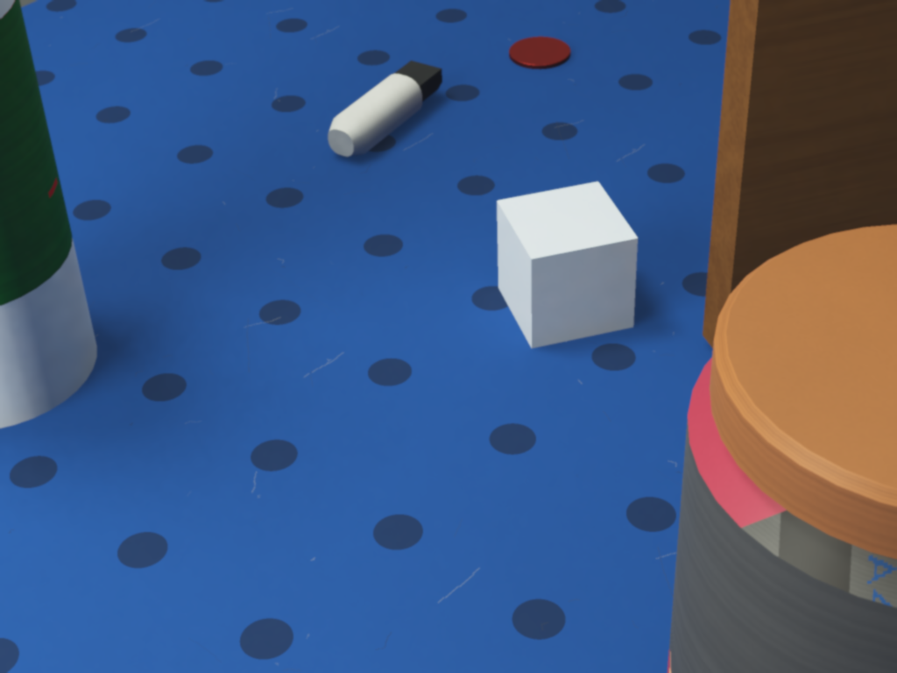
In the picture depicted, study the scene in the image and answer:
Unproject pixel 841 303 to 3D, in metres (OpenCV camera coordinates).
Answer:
(0.071, -0.006, 0.275)

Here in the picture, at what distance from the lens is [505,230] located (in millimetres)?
451

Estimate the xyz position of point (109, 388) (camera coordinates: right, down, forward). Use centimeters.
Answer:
(-9.8, 1.5, 44.2)

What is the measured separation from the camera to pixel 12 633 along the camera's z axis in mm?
369

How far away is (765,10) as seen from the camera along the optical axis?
370 millimetres

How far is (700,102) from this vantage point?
56.1 cm

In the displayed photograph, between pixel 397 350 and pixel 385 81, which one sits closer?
pixel 397 350

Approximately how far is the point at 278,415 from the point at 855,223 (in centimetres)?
16.9

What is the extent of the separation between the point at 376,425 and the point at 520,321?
0.195 ft

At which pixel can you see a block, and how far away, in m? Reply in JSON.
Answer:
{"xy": [566, 264], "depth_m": 0.435}

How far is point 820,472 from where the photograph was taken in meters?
0.24

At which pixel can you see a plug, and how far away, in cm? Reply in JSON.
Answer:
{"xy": [383, 109], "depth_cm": 53.9}

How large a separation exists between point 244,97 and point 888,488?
0.39 metres

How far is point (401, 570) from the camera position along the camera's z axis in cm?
38.1

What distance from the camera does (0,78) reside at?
0.38m

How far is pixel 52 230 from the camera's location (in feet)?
1.36

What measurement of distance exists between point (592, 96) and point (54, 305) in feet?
0.76

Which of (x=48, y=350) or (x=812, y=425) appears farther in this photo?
(x=48, y=350)

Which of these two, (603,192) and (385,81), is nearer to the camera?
(603,192)
